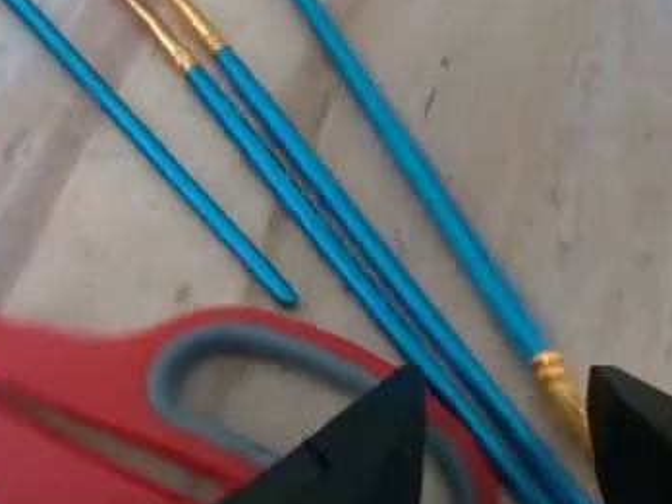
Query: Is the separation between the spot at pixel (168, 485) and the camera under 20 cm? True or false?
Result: true
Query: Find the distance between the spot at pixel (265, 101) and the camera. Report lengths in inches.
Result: About 5.6 in from the camera.
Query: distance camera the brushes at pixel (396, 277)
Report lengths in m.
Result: 0.125 m or so.
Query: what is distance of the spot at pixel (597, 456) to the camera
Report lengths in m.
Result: It's 0.093 m away.
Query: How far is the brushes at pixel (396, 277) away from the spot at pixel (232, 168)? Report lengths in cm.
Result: The distance is about 4.3 cm.
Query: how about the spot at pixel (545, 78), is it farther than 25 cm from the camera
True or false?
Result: false
